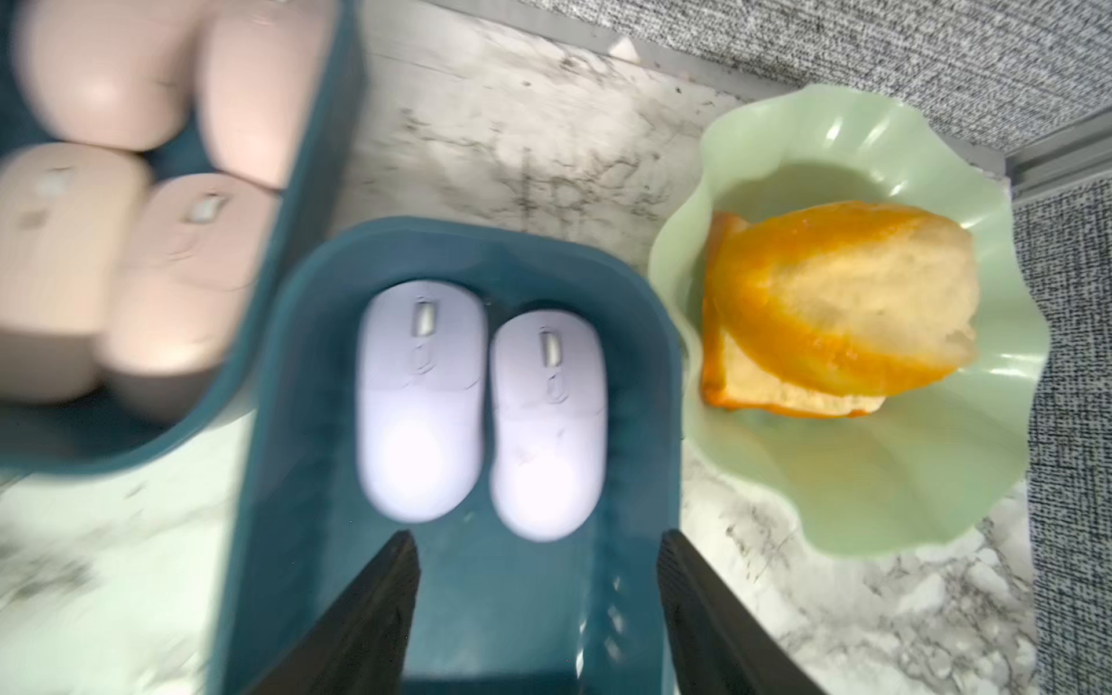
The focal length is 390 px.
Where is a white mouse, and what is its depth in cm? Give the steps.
Pixel: (546, 351)
Endpoints: (495, 426), (606, 426)
Apparent span = 606 − 495 = 111 px
True span ≈ 5.4 cm
Depth = focal length × true span / apparent span = 390 × 5.4 / 111 = 19.0 cm
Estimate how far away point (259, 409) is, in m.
0.14
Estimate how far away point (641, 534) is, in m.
0.17
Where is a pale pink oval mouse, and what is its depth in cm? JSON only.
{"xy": [183, 288], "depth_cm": 16.7}
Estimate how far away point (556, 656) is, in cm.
20.2
